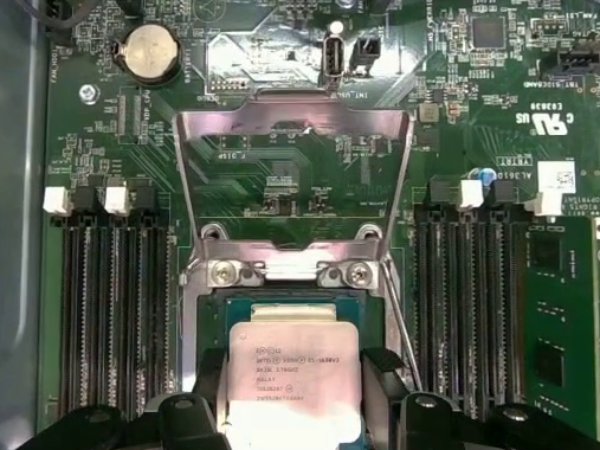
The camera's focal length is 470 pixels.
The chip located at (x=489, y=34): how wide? 0.5 inches.
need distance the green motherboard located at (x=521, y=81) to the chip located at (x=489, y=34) 0.8 inches.
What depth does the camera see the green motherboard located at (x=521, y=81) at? 6.6 inches.
